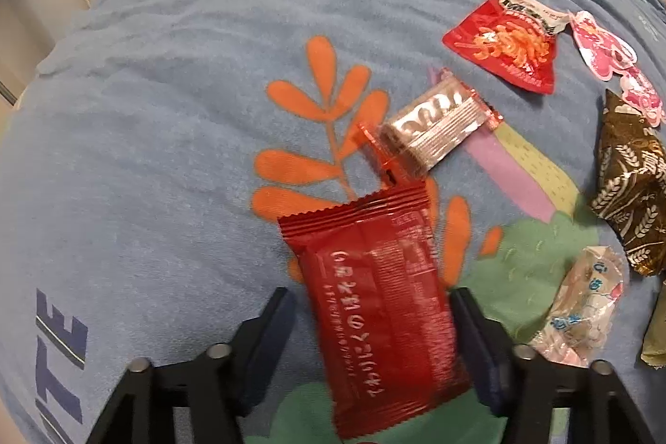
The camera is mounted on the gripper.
In a horizontally flipped copy of this photo, which side would the red pouch be on compared with the red snack packet @ (387, 316), right or left?
left
Would a gripper starting at the right edge of the image have more or less risk of hitting the silvery bar than one at the left edge?
more
When a scanner sweeps this picture from top to bottom, does it reach the silvery bar later than the red pouch?
yes
Sliding the red pouch straight sideways out of the frame, which way is the shorter trip, right or left?
right
A robot reported the red snack packet @ (387, 316) as the more distant object compared with the red pouch. Was that report accurate?
no
Zoomed in at the bottom of this image and scrolling up, which of the red snack packet @ (387, 316) or the red pouch comes into view first?
the red snack packet
